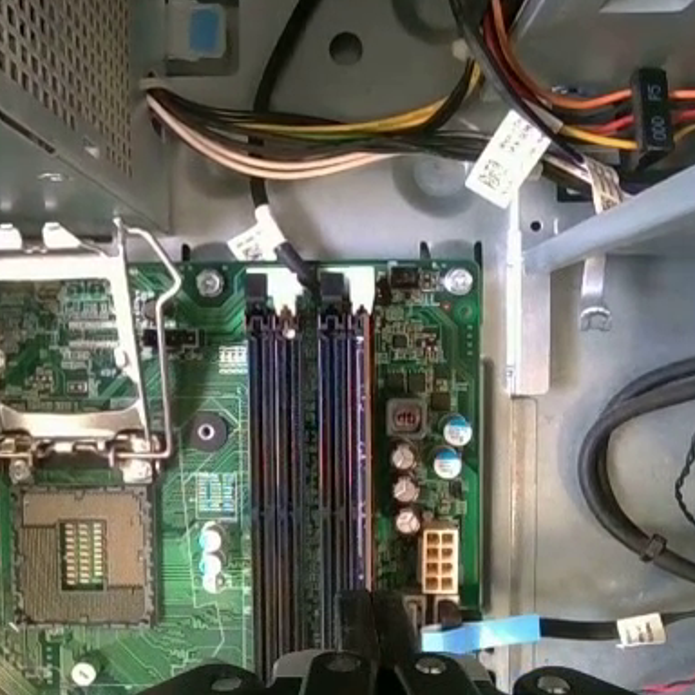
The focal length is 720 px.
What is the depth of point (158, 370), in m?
0.21
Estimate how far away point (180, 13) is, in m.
0.21
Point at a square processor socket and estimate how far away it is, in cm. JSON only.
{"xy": [85, 538], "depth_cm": 21.2}
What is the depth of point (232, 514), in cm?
21.3
